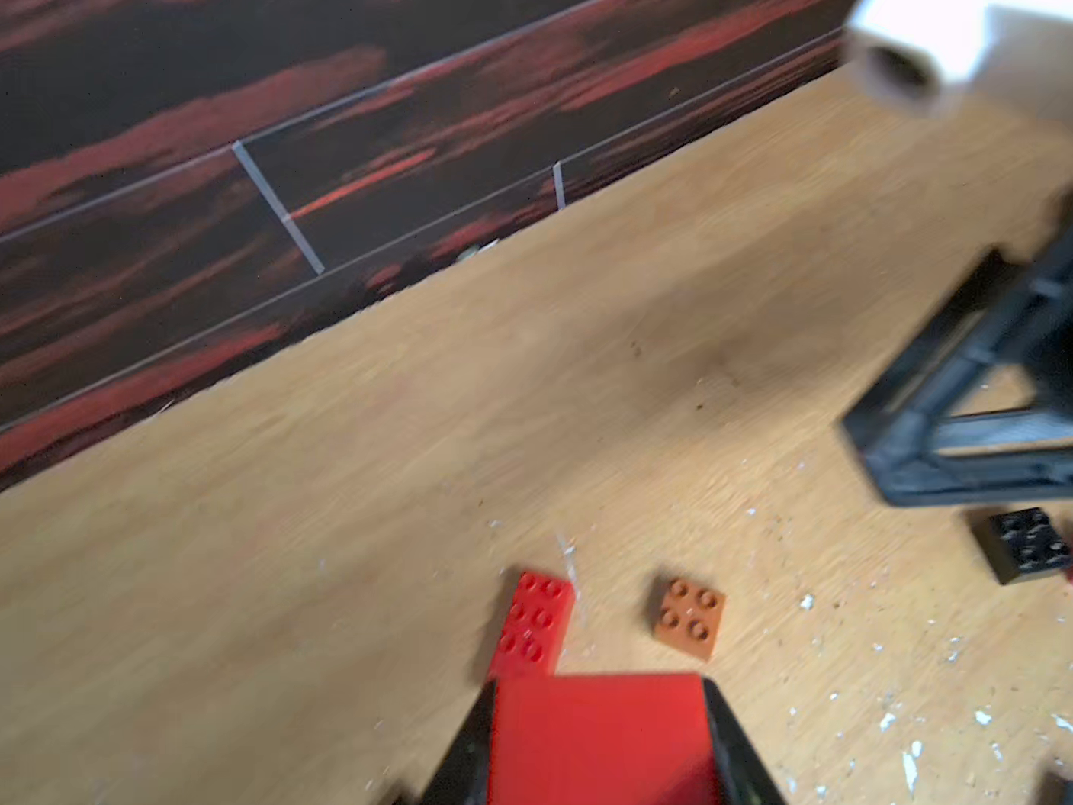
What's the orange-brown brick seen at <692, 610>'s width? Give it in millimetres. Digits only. 31
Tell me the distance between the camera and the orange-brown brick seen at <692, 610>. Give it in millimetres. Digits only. 274
